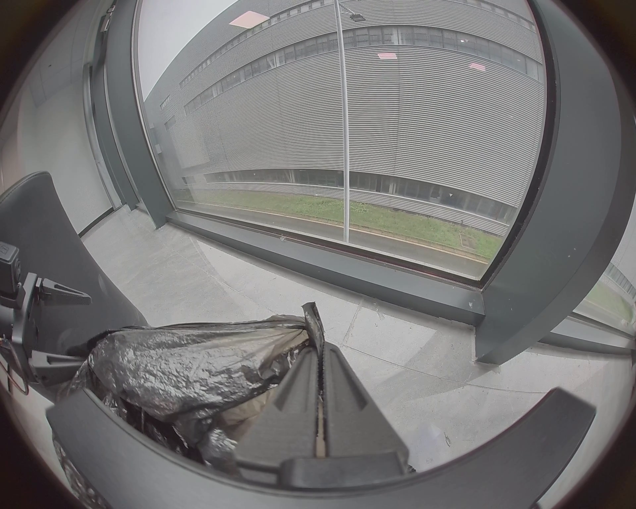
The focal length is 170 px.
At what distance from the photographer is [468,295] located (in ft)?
0.875

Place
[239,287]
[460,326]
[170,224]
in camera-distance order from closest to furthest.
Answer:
[460,326], [239,287], [170,224]

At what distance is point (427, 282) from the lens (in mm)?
303

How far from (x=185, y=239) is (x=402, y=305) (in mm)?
816

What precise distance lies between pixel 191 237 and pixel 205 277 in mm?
313

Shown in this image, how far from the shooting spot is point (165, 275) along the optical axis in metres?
0.470

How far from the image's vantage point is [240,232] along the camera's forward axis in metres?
0.517

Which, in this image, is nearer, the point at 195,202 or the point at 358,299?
the point at 358,299

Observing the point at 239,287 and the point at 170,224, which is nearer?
the point at 239,287

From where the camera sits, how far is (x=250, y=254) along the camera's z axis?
491 millimetres

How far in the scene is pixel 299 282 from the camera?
0.401 metres

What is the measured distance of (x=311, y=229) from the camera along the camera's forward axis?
446mm

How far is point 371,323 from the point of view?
1.009ft

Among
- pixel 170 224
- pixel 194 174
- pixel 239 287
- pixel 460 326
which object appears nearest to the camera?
pixel 460 326

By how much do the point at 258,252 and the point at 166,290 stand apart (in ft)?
1.057

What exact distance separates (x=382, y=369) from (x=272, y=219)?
1.513 ft

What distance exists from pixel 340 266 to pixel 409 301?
15.8 cm

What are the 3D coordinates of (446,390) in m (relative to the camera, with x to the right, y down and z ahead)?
(0.215, 0.221, 0.198)

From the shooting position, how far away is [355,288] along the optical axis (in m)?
0.356

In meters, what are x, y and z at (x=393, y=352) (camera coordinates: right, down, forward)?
(0.132, 0.166, 0.262)

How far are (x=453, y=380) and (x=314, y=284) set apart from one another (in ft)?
1.104

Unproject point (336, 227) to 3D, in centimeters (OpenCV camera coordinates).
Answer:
(4.6, -7.0, 41.3)
